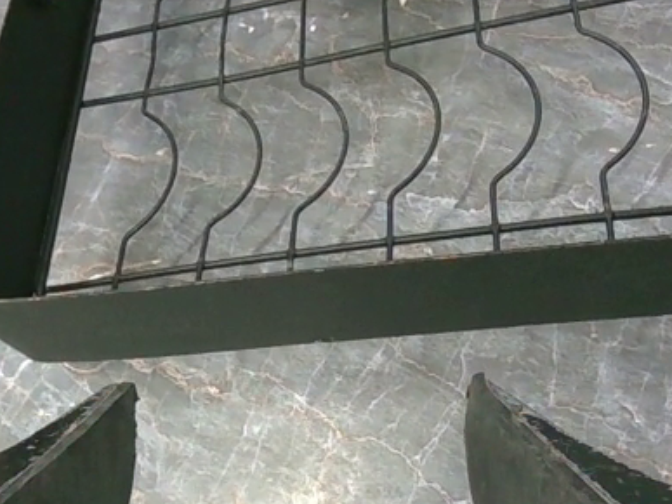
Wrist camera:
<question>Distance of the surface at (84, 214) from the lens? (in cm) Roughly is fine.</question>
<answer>Roughly 33 cm.</answer>
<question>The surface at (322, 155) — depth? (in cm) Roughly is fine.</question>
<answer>Roughly 32 cm.</answer>
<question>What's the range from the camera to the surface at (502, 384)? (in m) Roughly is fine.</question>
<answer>Roughly 0.25 m.</answer>
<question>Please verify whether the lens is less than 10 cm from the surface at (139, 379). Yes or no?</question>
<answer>No.</answer>
